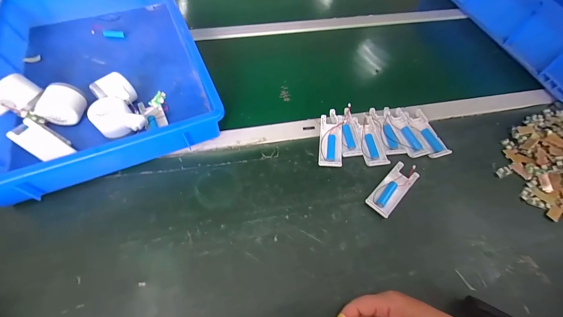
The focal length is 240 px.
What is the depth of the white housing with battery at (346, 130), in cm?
45.7
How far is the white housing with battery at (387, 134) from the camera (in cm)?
45.9
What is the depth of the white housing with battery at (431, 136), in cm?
46.5
